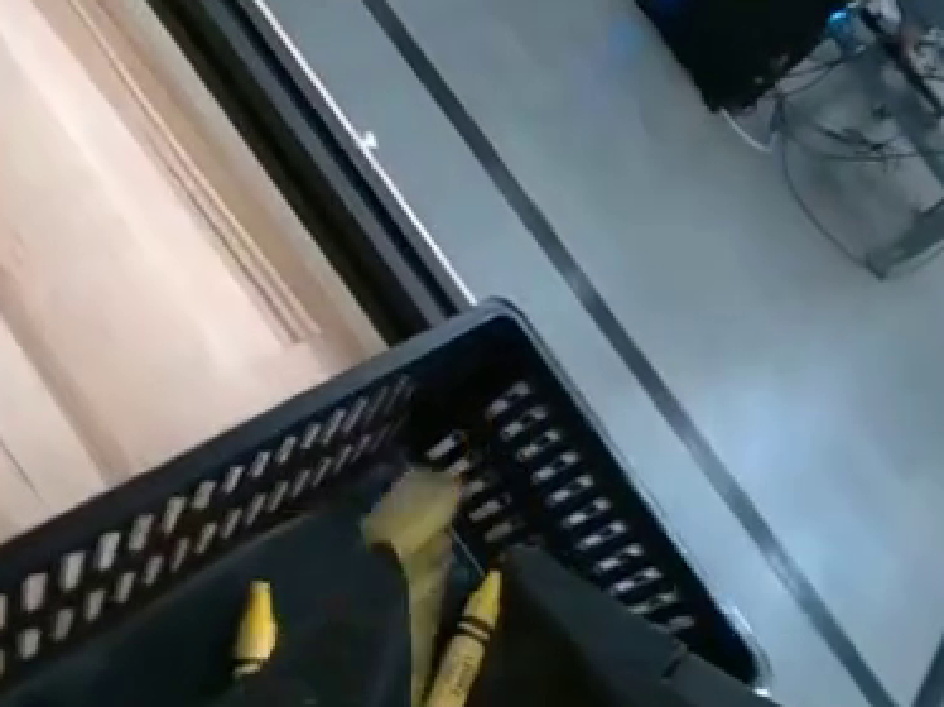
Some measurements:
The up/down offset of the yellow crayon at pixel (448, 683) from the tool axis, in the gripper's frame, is 7.1 cm down.
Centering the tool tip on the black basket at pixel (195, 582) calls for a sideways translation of 5.4 cm to the left.
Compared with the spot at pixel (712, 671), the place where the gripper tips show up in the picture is higher.
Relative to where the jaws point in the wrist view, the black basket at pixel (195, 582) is 4.0 cm down.
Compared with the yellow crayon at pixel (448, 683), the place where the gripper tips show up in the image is higher.
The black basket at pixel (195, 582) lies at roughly 18.7 cm from the camera.
